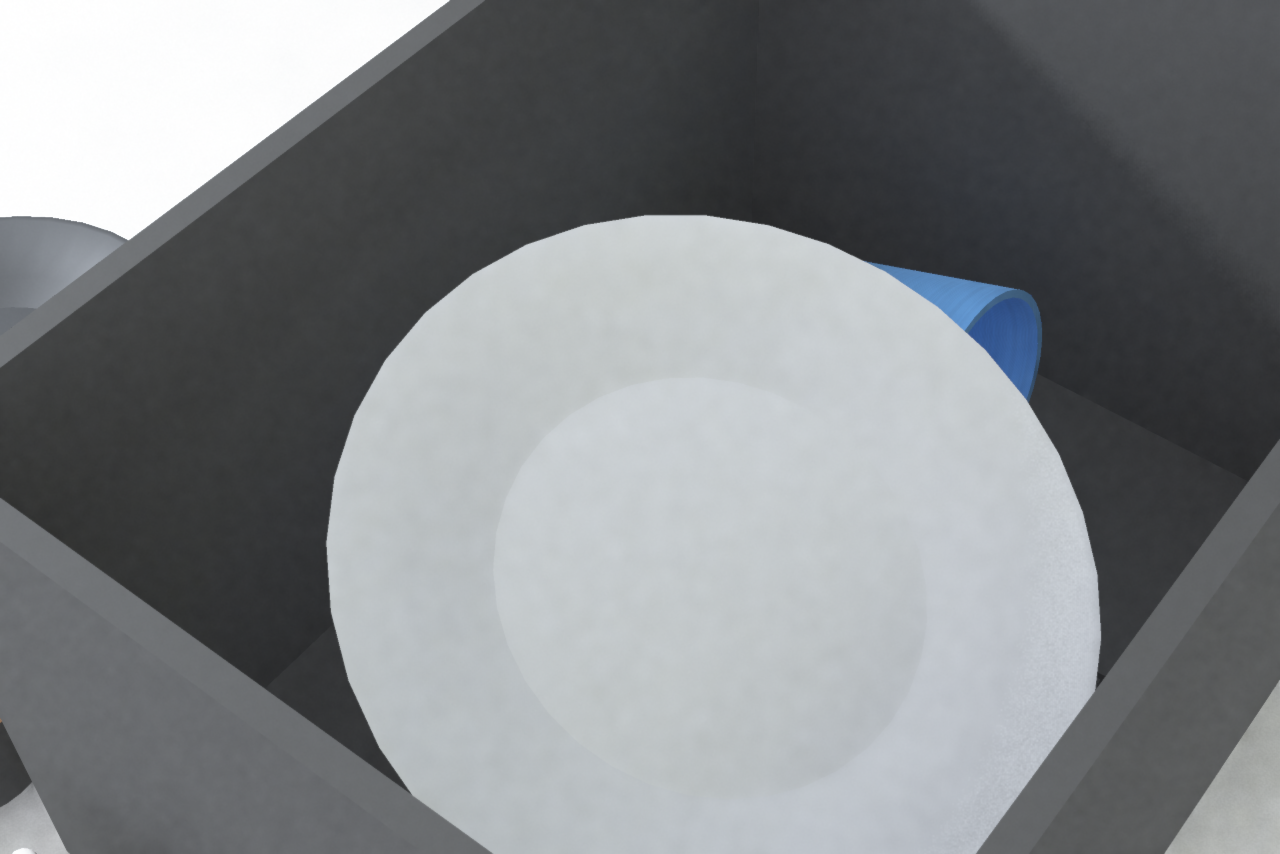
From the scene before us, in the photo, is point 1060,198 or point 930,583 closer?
point 930,583

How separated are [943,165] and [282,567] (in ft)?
0.979

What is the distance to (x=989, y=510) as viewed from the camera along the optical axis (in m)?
0.641

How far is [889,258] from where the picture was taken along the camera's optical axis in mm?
815

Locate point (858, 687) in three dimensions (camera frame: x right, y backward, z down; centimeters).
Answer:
(6.9, -61.3, 8.2)

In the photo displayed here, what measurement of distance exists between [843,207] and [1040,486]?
0.690 ft

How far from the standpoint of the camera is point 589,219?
29.11 inches

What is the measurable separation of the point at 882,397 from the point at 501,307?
0.433 ft

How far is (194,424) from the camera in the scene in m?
0.599

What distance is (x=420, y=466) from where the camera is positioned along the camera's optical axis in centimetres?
60.2

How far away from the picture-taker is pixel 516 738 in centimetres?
57.7

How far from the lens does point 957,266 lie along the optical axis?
791 mm

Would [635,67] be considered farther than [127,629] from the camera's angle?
Yes

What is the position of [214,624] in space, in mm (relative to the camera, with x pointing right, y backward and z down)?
(-145, -661, 67)

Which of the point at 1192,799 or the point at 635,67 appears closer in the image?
the point at 1192,799

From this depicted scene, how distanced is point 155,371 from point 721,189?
316 mm

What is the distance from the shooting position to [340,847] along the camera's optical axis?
459 mm

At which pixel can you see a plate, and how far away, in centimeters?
(707,555), 62.1 centimeters
